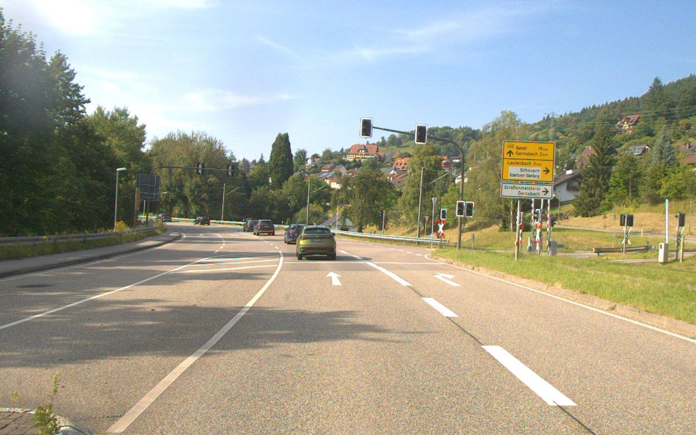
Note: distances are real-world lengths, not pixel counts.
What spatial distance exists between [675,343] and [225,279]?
1267 cm

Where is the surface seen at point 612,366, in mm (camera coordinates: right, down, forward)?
(2949, 1582, 7407)

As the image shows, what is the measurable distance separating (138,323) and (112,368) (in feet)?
11.1

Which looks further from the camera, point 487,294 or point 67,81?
point 67,81

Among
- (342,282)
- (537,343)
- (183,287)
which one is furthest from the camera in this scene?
(342,282)

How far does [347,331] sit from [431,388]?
340cm

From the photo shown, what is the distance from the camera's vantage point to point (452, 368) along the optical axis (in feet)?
23.9

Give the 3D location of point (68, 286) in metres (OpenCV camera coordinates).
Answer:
(-6.84, 1.61, 16.73)

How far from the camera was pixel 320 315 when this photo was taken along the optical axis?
448 inches

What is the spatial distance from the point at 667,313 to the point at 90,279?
1419 cm

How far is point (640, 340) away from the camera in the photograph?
9.20 m

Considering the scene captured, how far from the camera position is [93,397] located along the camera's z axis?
233 inches

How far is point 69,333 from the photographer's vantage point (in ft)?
30.8

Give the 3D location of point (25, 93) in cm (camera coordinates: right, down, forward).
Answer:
(-1555, -570, 3304)

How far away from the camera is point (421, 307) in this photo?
1264 cm

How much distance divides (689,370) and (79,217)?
2282 inches

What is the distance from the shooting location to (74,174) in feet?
184

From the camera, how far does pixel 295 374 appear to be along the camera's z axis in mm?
6878

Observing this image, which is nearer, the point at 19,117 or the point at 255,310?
the point at 255,310

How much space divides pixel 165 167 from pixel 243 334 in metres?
52.8

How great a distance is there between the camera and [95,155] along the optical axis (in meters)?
56.8

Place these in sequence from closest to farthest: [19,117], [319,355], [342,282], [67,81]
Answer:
[319,355], [342,282], [19,117], [67,81]

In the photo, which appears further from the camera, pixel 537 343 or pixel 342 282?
pixel 342 282
